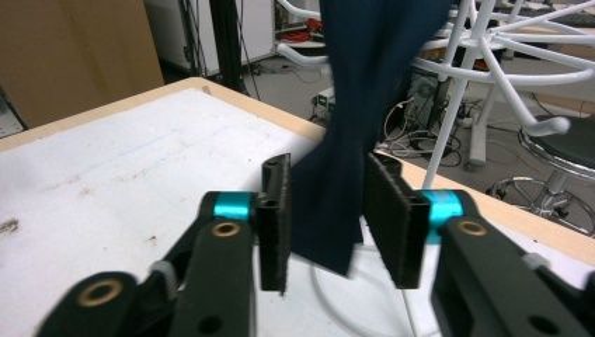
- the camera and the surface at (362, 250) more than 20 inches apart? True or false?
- False
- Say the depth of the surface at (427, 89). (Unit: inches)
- 62.1 inches
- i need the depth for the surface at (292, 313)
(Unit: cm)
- 24.5 centimeters
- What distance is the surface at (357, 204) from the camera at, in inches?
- 4.7 inches
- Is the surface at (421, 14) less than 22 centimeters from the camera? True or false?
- True
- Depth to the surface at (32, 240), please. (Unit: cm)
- 30.2 centimeters
